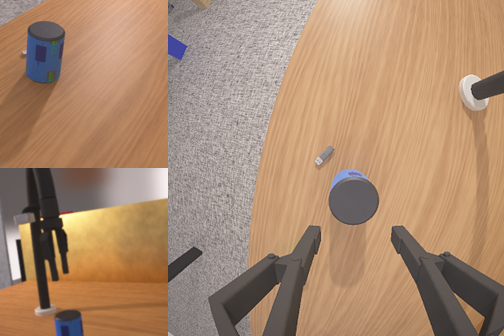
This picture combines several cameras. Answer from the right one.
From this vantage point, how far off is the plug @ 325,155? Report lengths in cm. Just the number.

35.2

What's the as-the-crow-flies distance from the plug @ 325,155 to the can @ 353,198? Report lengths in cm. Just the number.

12.5

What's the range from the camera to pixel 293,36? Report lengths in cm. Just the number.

105.6

